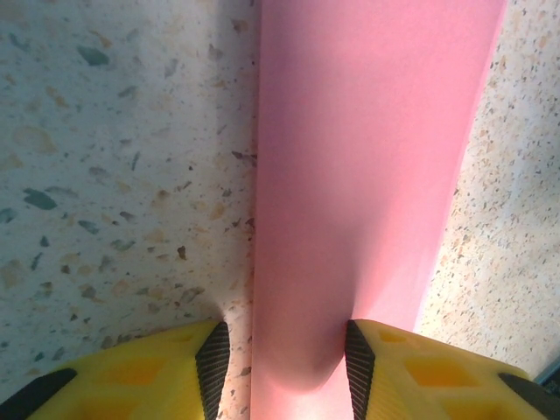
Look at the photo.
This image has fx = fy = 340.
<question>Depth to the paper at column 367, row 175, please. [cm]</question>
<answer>Roughly 9.5 centimetres</answer>
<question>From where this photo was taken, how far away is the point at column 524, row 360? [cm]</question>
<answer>Roughly 26.6 centimetres</answer>
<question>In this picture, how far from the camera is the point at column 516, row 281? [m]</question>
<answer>Roughly 0.196 metres</answer>
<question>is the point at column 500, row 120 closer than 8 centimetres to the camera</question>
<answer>No</answer>
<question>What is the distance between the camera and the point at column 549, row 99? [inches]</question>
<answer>Roughly 5.5 inches</answer>
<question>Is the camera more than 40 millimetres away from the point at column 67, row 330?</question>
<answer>Yes</answer>
